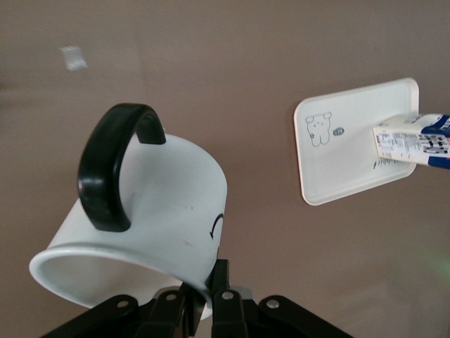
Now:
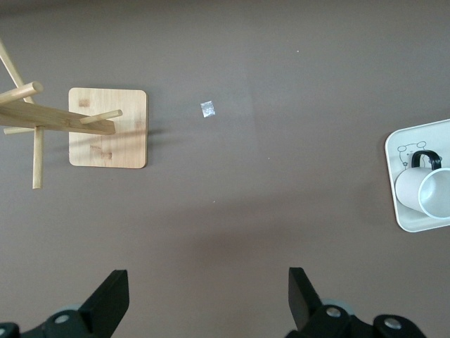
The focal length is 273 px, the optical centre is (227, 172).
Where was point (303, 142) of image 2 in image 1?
[206, 109]
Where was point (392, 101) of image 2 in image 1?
[302, 66]
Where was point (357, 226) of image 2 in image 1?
[264, 203]
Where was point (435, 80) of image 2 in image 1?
[343, 47]
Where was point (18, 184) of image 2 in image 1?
out of view
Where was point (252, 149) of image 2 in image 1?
hidden
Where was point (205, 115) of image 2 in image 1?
[71, 66]
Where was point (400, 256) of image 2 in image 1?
[303, 230]
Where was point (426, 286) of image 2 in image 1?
[323, 254]
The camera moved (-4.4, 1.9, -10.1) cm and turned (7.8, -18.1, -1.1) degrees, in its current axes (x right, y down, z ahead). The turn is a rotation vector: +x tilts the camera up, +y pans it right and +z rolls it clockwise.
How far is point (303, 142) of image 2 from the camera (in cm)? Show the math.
Match in image 1: (206, 109)
Lens distortion: small
Corrected for the turn = (206, 109) rotated by (-7.8, 18.1, 1.1) degrees = (294, 147)
Shift in x = 294 - 303 = -9 px, too small to triangulate
Depth by eye ≈ 56.5 cm
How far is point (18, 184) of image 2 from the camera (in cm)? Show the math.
Match in image 1: out of view, so can't triangulate
Depth by eye ≈ 58.4 cm
